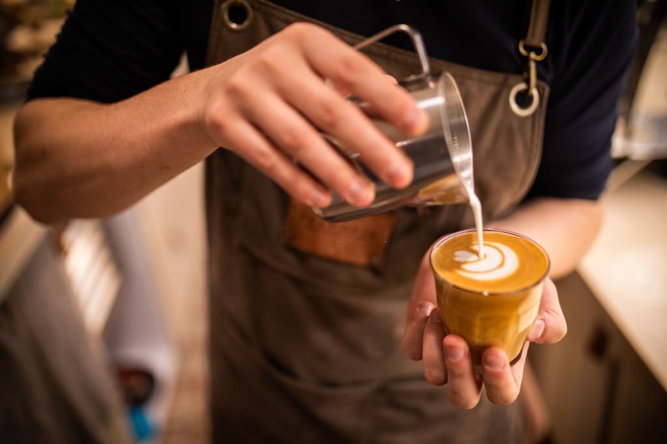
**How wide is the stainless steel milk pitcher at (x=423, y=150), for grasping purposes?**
about 3.4 inches

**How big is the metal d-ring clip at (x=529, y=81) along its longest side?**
about 2.3 inches

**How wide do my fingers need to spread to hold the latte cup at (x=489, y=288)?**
about 3.5 inches

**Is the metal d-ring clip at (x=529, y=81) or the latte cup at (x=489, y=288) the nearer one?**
the latte cup

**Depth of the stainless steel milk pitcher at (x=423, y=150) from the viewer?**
about 15.1 inches

